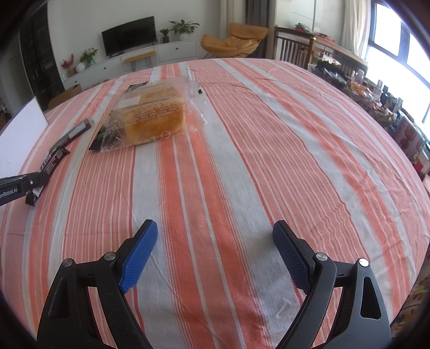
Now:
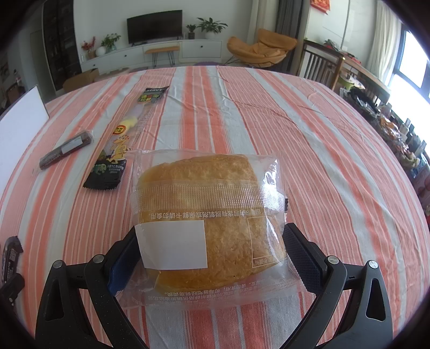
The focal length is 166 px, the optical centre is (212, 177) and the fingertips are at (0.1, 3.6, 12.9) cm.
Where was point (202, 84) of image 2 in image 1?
[174, 76]
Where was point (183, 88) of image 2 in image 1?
[159, 81]
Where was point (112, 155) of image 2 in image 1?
[110, 126]
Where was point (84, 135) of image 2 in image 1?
[87, 121]
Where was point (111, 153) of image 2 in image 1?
[109, 125]
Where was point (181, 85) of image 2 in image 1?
[158, 79]
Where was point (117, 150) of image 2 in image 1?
[113, 123]
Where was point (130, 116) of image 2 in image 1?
[120, 103]
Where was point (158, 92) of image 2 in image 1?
[140, 85]
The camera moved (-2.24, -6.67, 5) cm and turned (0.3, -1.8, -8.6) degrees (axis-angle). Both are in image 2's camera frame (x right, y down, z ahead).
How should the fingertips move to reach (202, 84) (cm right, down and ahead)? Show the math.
In image 1: (174, 76)
Lens distortion: too large to triangulate
Depth by eye ≈ 28.1 cm
Right of the camera ≈ -2.0 cm
Down from the camera ≈ -17.6 cm
Offset = (right, down, depth) - fingertips = (-2.0, -17.6, 28.1) - (0.1, 3.6, 12.9) = (-2.1, -21.2, 15.2) cm
Would the fingertips close on that exact spot? no
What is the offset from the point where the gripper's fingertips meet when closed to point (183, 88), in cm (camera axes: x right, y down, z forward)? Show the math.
In image 1: (159, 81)
Lens distortion: too large to triangulate
Depth by eye ≈ 26.8 cm
Right of the camera ≈ -5.2 cm
Down from the camera ≈ -16.1 cm
Offset = (right, down, depth) - fingertips = (-5.2, -16.1, 26.8) - (0.1, 3.6, 12.9) = (-5.3, -19.7, 13.9) cm
Would the fingertips close on that exact spot? no
